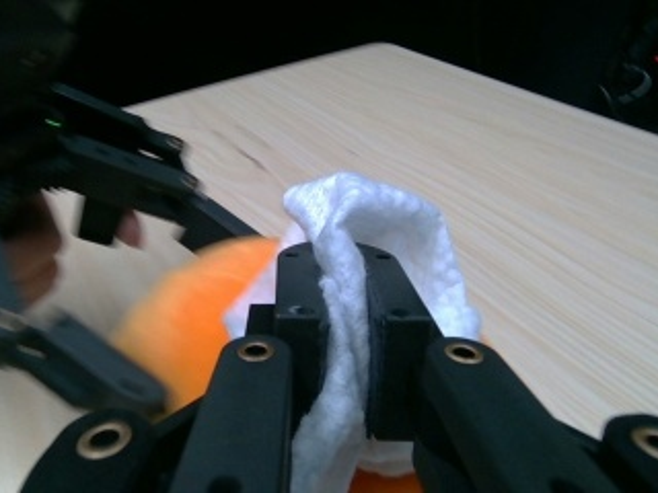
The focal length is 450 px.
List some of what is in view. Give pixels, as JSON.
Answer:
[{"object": "white wipe", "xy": [377, 241]}]

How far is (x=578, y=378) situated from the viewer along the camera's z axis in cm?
24.0

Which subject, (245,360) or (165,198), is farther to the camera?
(165,198)

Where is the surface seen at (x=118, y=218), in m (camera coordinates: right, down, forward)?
(-0.087, -0.012, 0.178)

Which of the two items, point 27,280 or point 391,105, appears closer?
point 27,280

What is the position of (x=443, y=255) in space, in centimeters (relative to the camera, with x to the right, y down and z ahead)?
(3.0, 0.2, 12.4)

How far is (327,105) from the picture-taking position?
0.49 m

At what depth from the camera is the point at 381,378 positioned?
76mm

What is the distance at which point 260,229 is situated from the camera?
1.053 ft

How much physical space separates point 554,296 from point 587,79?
145.1 centimetres

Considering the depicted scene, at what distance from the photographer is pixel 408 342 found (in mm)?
74

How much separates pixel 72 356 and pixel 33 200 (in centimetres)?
9.5

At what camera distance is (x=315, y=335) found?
7.4 cm

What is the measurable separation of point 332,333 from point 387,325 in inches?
0.58

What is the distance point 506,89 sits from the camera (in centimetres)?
53.7

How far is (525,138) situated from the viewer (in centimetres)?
44.3

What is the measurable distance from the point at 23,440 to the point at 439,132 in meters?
0.41
